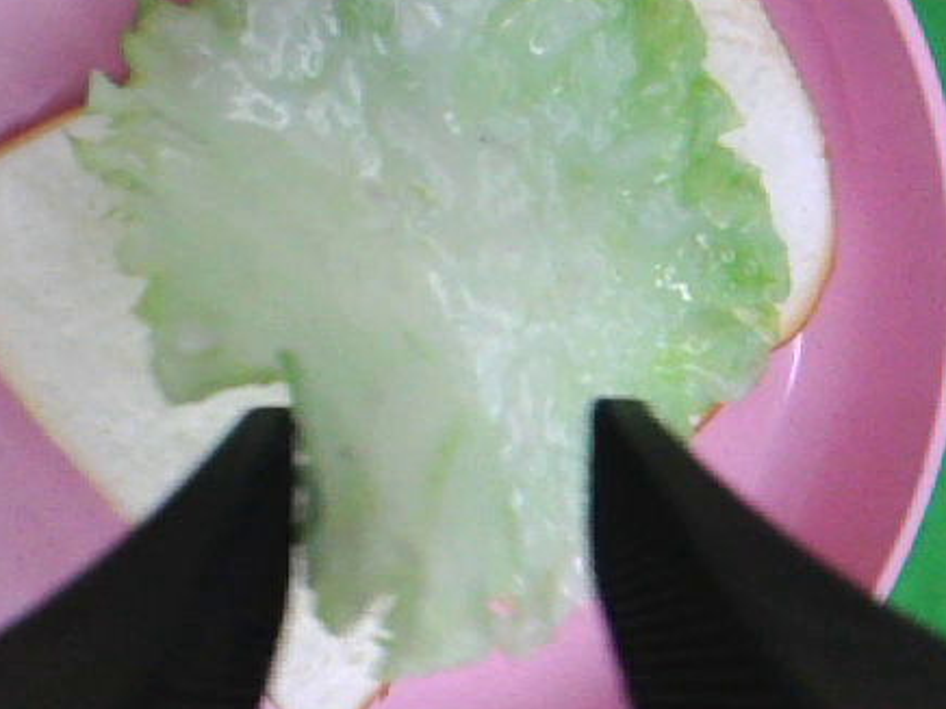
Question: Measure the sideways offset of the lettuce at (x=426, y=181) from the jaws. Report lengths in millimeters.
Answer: 1 to the left

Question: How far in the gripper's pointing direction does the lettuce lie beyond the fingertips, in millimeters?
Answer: 50

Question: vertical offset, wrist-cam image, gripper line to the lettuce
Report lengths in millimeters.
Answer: 18 up

